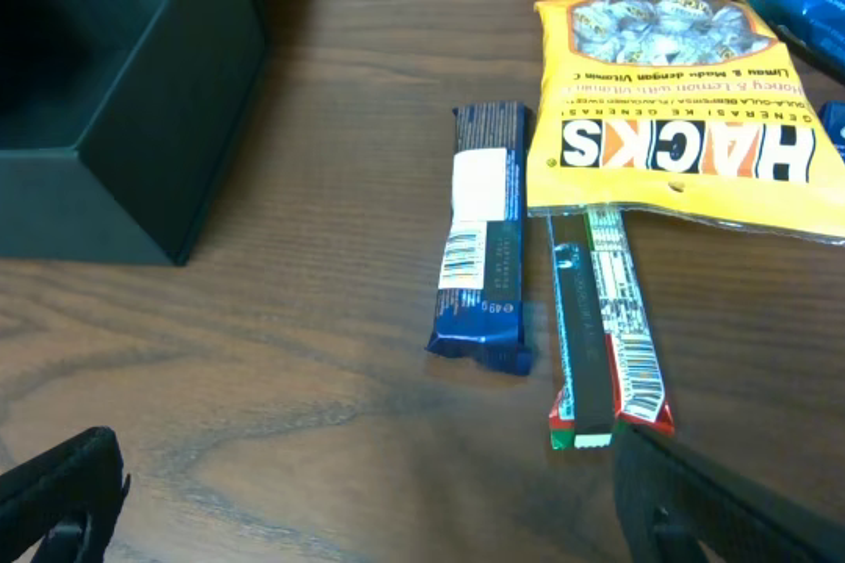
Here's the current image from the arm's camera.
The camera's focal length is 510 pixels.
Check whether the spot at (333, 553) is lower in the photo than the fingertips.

yes

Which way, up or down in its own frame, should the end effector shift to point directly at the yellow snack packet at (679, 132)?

up

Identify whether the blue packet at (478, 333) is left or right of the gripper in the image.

right

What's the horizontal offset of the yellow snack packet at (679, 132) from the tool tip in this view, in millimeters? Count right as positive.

121

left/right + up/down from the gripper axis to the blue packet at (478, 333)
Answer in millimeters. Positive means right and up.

[41, -21]

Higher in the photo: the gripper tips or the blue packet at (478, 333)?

the blue packet at (478, 333)

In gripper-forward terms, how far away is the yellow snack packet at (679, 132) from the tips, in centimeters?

12.8

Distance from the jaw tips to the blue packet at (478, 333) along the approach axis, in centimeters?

8.4

